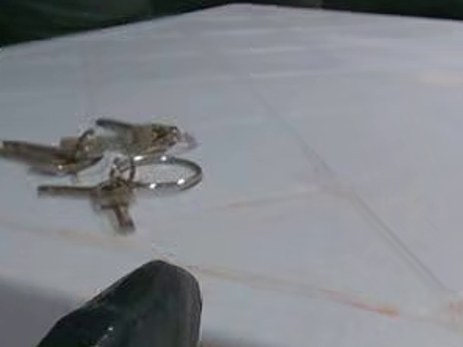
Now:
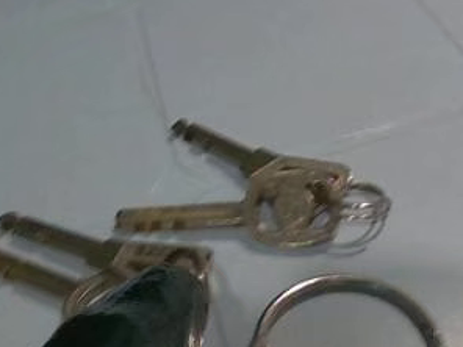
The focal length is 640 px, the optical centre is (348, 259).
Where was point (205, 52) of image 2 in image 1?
[120, 103]
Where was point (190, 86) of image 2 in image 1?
[108, 111]
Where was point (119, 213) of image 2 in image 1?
[61, 140]
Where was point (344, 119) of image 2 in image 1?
[182, 119]
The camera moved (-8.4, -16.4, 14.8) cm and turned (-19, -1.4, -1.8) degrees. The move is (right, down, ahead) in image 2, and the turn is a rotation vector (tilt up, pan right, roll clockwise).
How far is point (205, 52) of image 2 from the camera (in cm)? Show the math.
Same point in image 1: (120, 103)
Lens distortion: small
Without the rotation = (120, 103) rotated by (19, 1.4, 1.8) degrees = (113, -158)
Disparity in y = -158 − 52 = -210 px
Pixels from centre = -158 − 259 = -417 px
Depth = (focal length × move down − pixels from centre × move ahead) ÷ disparity = (640 × (-16.4) − (-417) × 14.8) ÷ (-210) = (-10496 − (-6171.6)) ÷ (-210) = -4324.4 ÷ (-210) = 20.6 cm
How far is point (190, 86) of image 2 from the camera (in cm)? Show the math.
Same point in image 1: (108, 111)
Lens distortion: small
Without the rotation = (108, 111) rotated by (19, 1.4, 1.8) degrees = (100, -147)
Disparity in y = -147 − 86 = -233 px
Pixels from centre = -147 − 259 = -406 px
Depth = (focal length × move down − pixels from centre × move ahead) ÷ disparity = (640 × (-16.4) − (-406) × 14.8) ÷ (-233) = (-10496 − (-6008.8)) ÷ (-233) = -4487.2 ÷ (-233) = 19.3 cm
